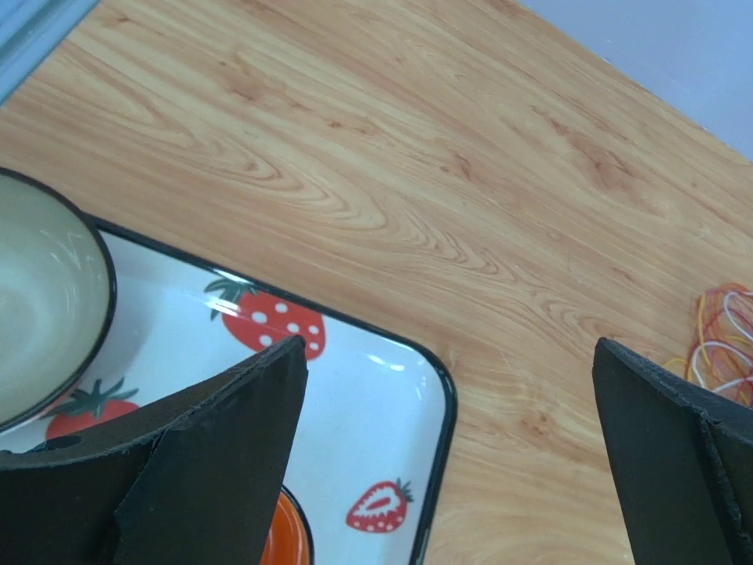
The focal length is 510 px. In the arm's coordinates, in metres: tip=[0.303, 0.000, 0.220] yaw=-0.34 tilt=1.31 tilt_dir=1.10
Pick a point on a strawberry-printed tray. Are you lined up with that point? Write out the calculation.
Strawberry-printed tray: at (198, 316)
Going straight down, the gripper lands at: (312, 432)
Gap right in the picture ≈ -0.077 m
Gap up in the picture ≈ 0.065 m
Picture right, in the arm's axes = (cos(yaw), sin(yaw)) = (cos(-0.34), sin(-0.34)) = (0.943, -0.333)
Picture up, in the arm's axes = (-sin(yaw), cos(yaw)) = (0.333, 0.943)
Move = gap right × picture right + gap up × picture up = -0.077 × (0.943, -0.333) + 0.065 × (0.333, 0.943) = (-0.051, 0.087) m
New position = tip + move = (0.303, 0.000) + (-0.051, 0.087) = (0.252, 0.087) m
Distance to move = √((-0.051)² + 0.087²) = 0.101 m
Lined up (within 0.02 m)? 0.101 ≥ 0.02, so no
